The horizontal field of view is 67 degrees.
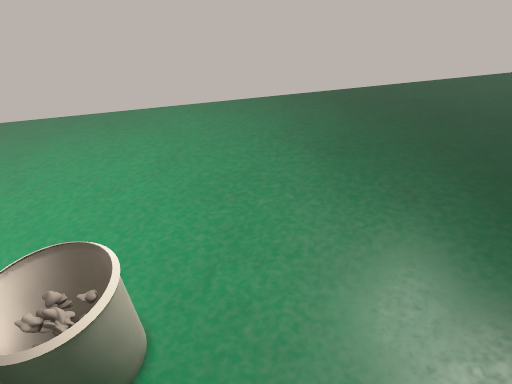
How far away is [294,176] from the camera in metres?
2.795

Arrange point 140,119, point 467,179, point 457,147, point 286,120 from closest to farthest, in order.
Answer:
point 467,179 < point 457,147 < point 286,120 < point 140,119

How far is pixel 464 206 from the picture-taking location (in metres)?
2.268

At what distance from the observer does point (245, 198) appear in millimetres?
2656

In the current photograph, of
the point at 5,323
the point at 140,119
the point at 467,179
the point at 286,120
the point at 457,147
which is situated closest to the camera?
the point at 5,323

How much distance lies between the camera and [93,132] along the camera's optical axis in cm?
404.0

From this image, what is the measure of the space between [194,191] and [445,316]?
1.789 m

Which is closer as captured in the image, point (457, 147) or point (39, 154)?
point (457, 147)

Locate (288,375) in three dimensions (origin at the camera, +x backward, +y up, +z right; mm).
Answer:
(-1578, -747, 132)

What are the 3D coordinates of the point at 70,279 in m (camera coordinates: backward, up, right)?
(-1.834, -0.414, -0.878)

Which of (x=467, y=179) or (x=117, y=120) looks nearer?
(x=467, y=179)

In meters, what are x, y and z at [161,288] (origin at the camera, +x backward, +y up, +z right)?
(-2.077, -0.517, -0.506)

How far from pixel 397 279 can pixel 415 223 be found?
1.482 feet

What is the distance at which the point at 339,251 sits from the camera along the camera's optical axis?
2113 millimetres

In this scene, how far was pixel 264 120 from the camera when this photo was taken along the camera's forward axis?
12.045 ft

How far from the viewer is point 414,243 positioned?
2082 mm

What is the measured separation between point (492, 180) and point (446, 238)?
66.3 centimetres

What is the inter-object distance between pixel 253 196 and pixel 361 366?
53.60 inches

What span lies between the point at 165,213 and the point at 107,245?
16.61 inches

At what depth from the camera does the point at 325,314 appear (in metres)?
1.793

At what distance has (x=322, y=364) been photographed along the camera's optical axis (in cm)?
159.6

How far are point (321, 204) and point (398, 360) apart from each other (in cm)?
110.6

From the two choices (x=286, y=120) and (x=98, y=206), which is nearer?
(x=98, y=206)
